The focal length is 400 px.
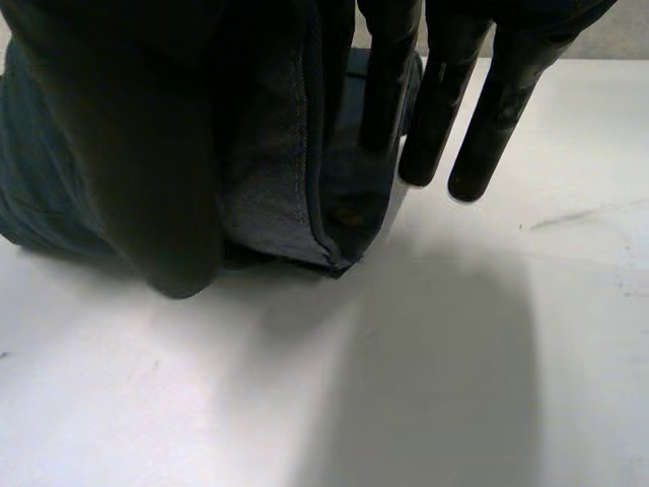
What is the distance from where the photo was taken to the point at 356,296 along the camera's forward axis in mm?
177

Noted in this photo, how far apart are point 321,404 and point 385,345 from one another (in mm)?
35

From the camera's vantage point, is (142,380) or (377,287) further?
(377,287)

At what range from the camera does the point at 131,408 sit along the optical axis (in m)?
0.14

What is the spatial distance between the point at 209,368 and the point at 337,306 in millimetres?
57

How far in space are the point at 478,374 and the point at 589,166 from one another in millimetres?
209

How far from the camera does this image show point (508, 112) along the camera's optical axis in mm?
113

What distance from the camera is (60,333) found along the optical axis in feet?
0.54

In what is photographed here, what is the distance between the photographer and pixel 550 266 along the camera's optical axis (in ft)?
0.62

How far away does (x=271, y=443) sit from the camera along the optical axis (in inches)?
4.92

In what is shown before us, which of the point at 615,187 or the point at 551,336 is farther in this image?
the point at 615,187

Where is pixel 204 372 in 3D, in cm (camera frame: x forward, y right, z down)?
(14.7, -4.3, 4.9)

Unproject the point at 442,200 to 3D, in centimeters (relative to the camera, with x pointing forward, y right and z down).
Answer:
(24.4, 7.4, -2.4)

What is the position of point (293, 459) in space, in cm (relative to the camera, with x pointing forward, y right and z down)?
(12.1, -0.8, 6.7)

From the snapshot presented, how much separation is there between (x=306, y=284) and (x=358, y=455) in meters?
0.08

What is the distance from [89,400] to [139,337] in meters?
0.03

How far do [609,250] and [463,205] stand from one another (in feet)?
0.25

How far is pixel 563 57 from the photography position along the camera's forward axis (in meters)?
0.59

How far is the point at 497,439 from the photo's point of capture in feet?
0.40

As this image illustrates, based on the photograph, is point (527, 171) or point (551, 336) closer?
point (551, 336)

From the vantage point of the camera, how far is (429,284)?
18.2 centimetres

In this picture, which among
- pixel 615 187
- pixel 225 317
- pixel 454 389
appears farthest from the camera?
pixel 615 187

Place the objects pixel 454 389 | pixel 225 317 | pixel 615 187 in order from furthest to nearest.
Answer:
pixel 615 187
pixel 225 317
pixel 454 389
